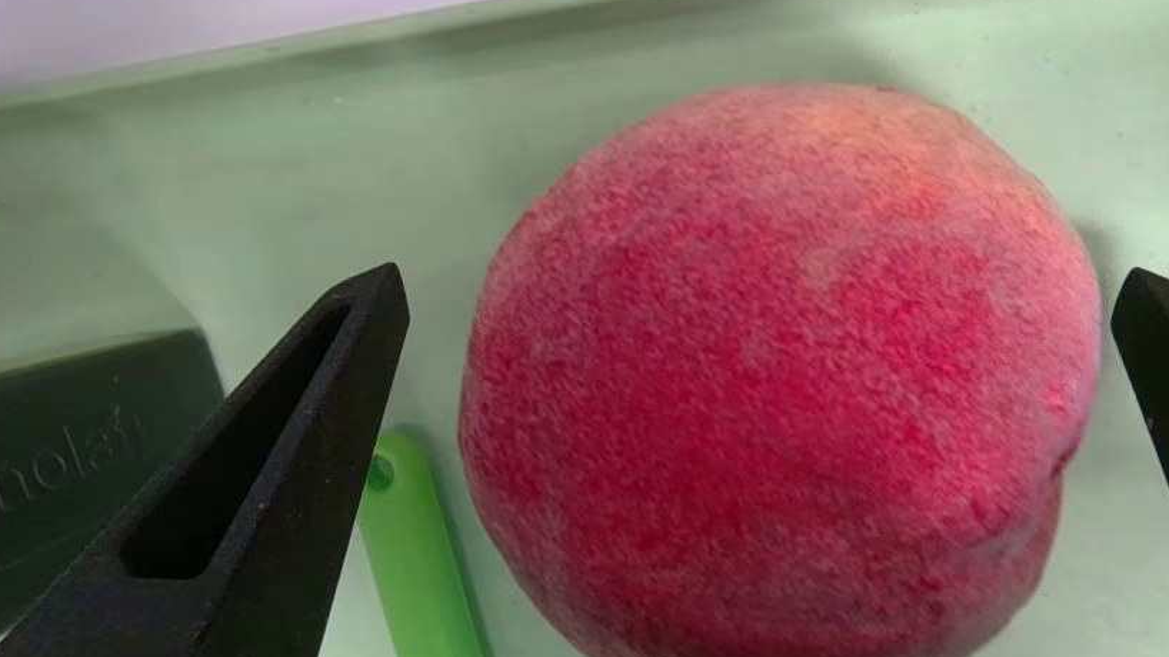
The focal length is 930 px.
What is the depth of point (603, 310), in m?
0.079
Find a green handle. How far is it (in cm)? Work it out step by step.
Location: (430, 617)
Endpoints: (396, 652), (476, 624)
Apparent size = sqrt((476 - 396)^2 + (652 - 624)^2) = 85 px
Physical size ≈ 1.4 cm
Distance from the camera = focal length * physical size / apparent size = 930 * 1.4 / 85 = 15.3 cm
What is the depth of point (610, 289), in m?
0.079
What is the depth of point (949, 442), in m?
0.071
